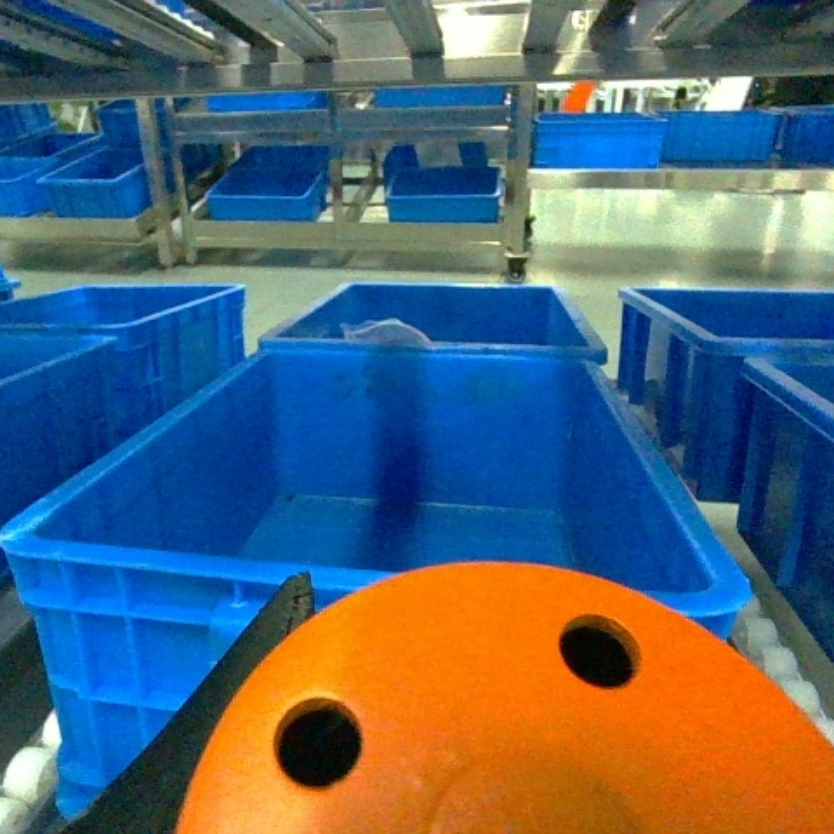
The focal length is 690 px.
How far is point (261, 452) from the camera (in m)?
0.672
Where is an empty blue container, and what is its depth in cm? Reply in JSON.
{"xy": [141, 558], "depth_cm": 29.3}
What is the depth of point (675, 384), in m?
0.803
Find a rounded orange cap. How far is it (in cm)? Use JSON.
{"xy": [522, 714], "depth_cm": 6.6}
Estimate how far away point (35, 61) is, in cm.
101.2
